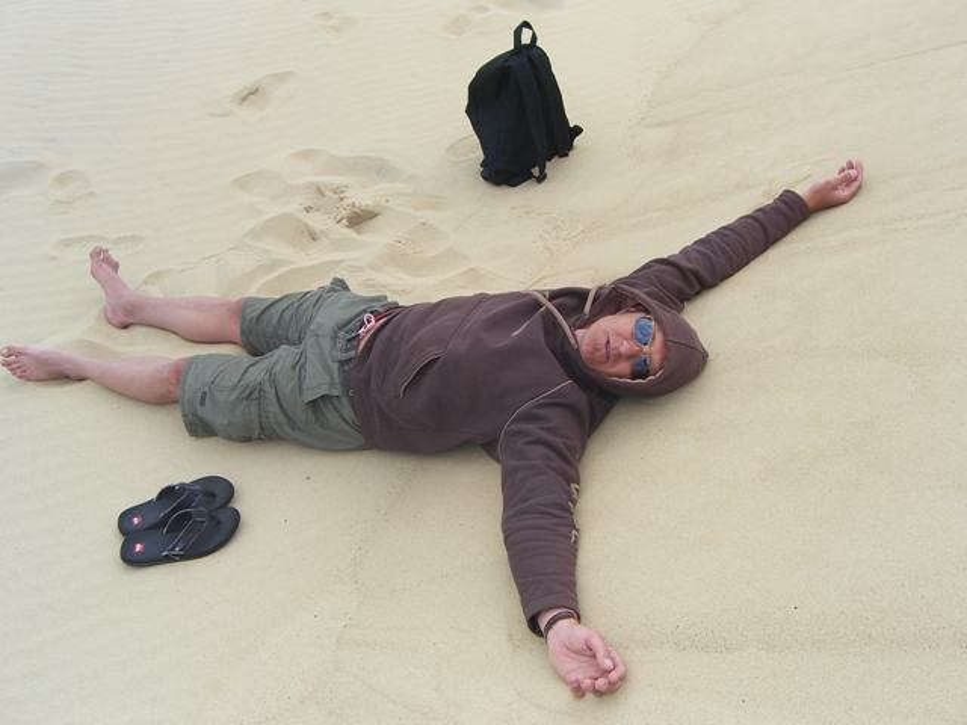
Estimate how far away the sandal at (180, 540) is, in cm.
236.1
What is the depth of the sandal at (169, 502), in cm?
243.4
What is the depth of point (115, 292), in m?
3.01
